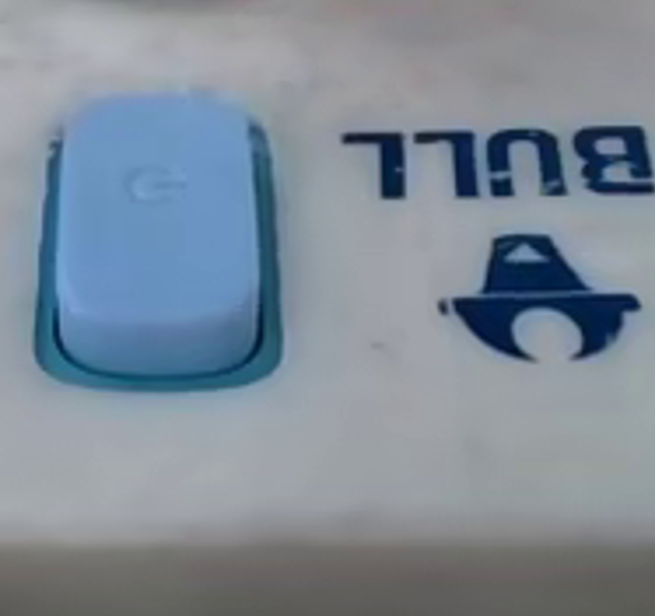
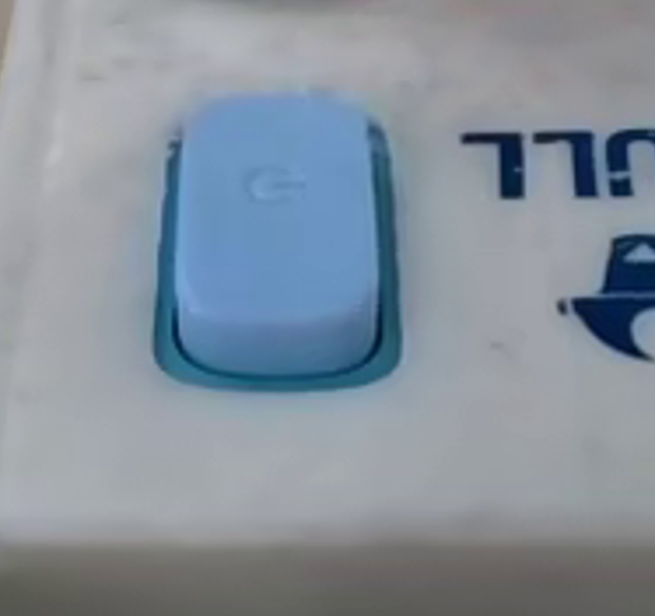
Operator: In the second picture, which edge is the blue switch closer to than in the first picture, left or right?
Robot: Right
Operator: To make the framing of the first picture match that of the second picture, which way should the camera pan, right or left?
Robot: Left
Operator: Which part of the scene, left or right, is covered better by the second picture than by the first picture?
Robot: Left
